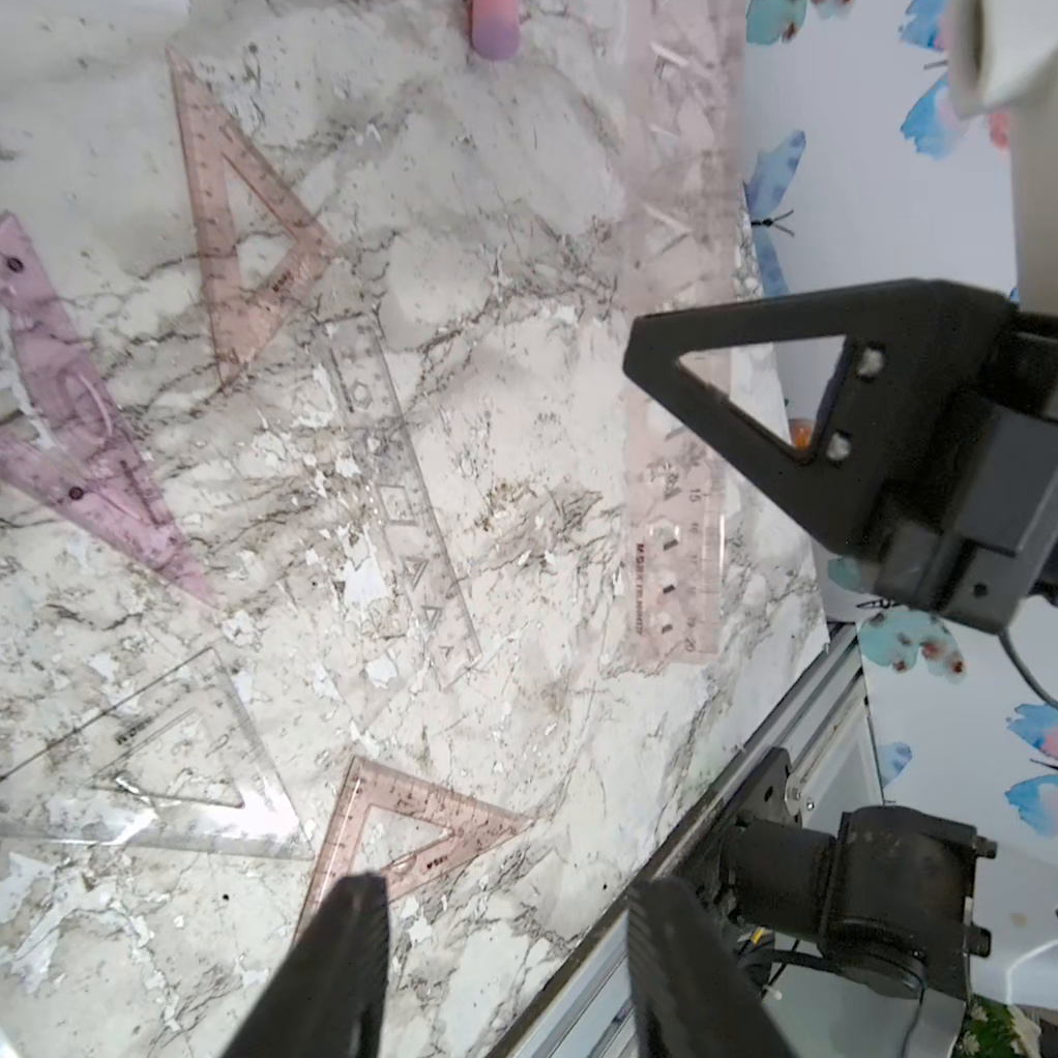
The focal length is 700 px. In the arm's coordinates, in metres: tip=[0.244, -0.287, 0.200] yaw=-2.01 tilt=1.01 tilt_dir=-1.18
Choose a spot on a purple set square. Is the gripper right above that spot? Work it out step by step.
Purple set square: at (21, 397)
Where the gripper would land: (78, 778)
Error right in the image ≈ -0.029 m
Error up in the image ≈ 0.108 m
Image right, in the arm's axes = (cos(yaw), sin(yaw)) = (cos(-2.01), sin(-2.01)) = (-0.425, -0.905)
Image up, in the arm's axes = (-sin(yaw), cos(yaw)) = (0.905, -0.425)
Move = error right * image right + error up * image up = -0.029 * (-0.425, -0.905) + 0.108 * (0.905, -0.425) = (0.110, -0.020) m
Goal = tip + move = (0.244, -0.287) + (0.110, -0.020) = (0.354, -0.307) m
Length of the move = sqrt(0.110^2 + (-0.020)^2) = 0.112 m
Lined up (within 0.02 m)? 0.112 >= 0.02, so no
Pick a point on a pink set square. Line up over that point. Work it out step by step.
Pink set square: at (246, 237)
Where the gripper would land: (78, 778)
Error right in the image ≈ 0.035 m
Error up in the image ≈ 0.186 m
Image right, in the arm's axes = (cos(yaw), sin(yaw)) = (cos(-2.01), sin(-2.01)) = (-0.425, -0.905)
Image up, in the arm's axes = (-sin(yaw), cos(yaw)) = (0.905, -0.425)
Move = error right * image right + error up * image up = 0.035 * (-0.425, -0.905) + 0.186 * (0.905, -0.425) = (0.153, -0.111) m
Goal = tip + move = (0.244, -0.287) + (0.153, -0.111) = (0.397, -0.398) m
Length of the move = sqrt(0.153^2 + (-0.111)^2) = 0.189 m
Lined up to begin with (within 0.02 m)? 0.189 >= 0.02, so no
